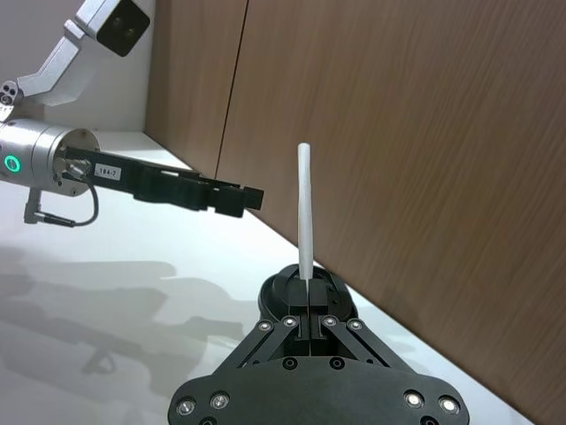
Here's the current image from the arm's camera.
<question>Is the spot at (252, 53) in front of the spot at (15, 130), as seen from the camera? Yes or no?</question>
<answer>no</answer>
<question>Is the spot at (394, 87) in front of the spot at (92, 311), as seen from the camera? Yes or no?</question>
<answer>no</answer>
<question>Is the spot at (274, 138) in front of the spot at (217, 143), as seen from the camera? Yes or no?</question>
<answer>yes</answer>
